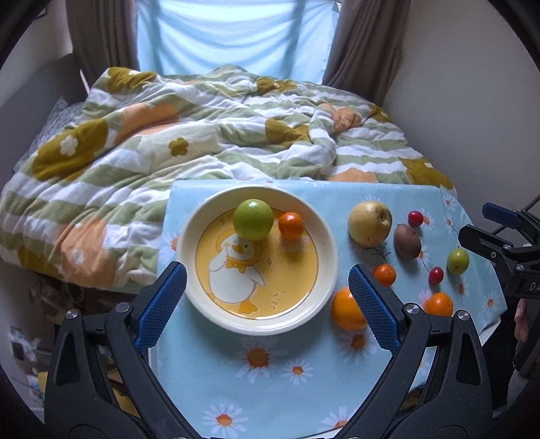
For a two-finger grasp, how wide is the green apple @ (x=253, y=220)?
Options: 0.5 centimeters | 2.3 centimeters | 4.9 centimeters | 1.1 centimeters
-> 4.9 centimeters
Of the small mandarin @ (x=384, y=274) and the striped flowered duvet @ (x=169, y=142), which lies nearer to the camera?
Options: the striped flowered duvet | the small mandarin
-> the small mandarin
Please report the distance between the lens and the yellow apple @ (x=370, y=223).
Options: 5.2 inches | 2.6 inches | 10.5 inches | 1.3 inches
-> 10.5 inches
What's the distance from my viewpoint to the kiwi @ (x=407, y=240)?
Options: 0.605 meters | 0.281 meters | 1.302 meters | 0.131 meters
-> 0.281 meters
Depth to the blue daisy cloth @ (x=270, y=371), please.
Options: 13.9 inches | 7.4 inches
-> 7.4 inches
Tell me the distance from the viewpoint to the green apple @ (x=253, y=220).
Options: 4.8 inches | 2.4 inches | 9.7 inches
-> 9.7 inches
